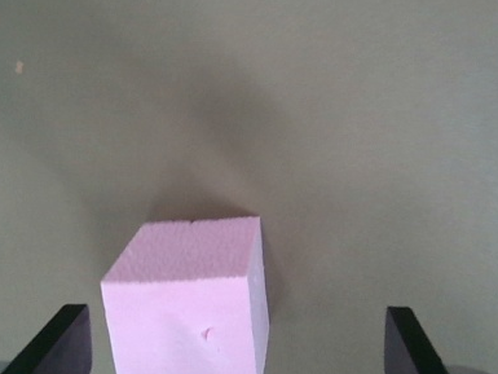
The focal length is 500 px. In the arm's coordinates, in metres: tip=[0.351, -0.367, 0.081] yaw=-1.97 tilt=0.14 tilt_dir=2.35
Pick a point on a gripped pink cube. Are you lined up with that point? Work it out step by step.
Gripped pink cube: at (183, 291)
Going straight down, the gripper lands at: (246, 290)
Gap right in the picture: about -0.025 m
Gap up in the picture: about -0.001 m
Picture right, in the arm's axes = (cos(yaw), sin(yaw)) = (cos(-1.97), sin(-1.97)) = (-0.389, -0.921)
Picture up, in the arm's axes = (-sin(yaw), cos(yaw)) = (0.921, -0.389)
Move = gap right * picture right + gap up * picture up = -0.025 * (-0.389, -0.921) + (-0.001) * (0.921, -0.389) = (0.009, 0.023) m
New position = tip + move = (0.351, -0.367) + (0.009, 0.023) = (0.360, -0.344) m
Distance to move = sqrt(0.009^2 + 0.023^2) = 0.025 m
Lined up (within 0.02 m)? 0.025 >= 0.02, so no
